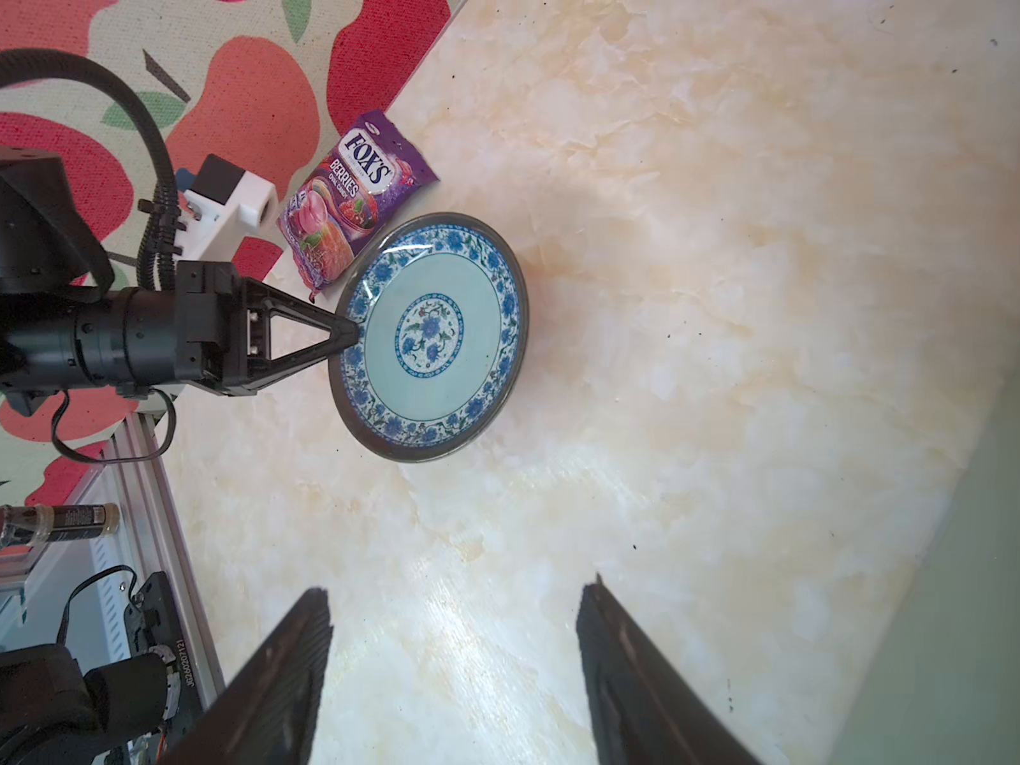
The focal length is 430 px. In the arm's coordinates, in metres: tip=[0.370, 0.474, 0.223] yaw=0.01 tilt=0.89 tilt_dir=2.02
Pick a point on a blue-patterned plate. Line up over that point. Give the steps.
Blue-patterned plate: pixel (435, 293)
Where the gripper would land: (603, 546)
Error right in the picture ~ -0.086 m
Error up in the picture ~ 0.157 m
Picture right, in the arm's axes = (cos(yaw), sin(yaw)) = (cos(0.01), sin(0.01)) = (1.000, 0.010)
Picture up, in the arm's axes = (-sin(yaw), cos(yaw)) = (-0.010, 1.000)
Move = error right * picture right + error up * picture up = -0.086 * (1.000, 0.010) + 0.157 * (-0.010, 1.000) = (-0.088, 0.156) m
Goal = tip + move = (0.370, 0.474) + (-0.088, 0.156) = (0.282, 0.630) m
Distance to move = sqrt((-0.088)**2 + 0.156**2) = 0.179 m
Lined up already (within 0.02 m)? 0.179 >= 0.02, so no
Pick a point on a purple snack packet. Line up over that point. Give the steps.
Purple snack packet: pixel (350, 197)
Where the gripper would land: (603, 546)
Error right in the picture ~ -0.196 m
Error up in the picture ~ 0.291 m
Picture right, in the arm's axes = (cos(yaw), sin(yaw)) = (cos(0.01), sin(0.01)) = (1.000, 0.010)
Picture up, in the arm's axes = (-sin(yaw), cos(yaw)) = (-0.010, 1.000)
Move = error right * picture right + error up * picture up = -0.196 * (1.000, 0.010) + 0.291 * (-0.010, 1.000) = (-0.199, 0.289) m
Goal = tip + move = (0.370, 0.474) + (-0.199, 0.289) = (0.171, 0.763) m
Distance to move = sqrt((-0.199)**2 + 0.289**2) = 0.351 m
Lined up already (within 0.02 m)? 0.351 >= 0.02, so no
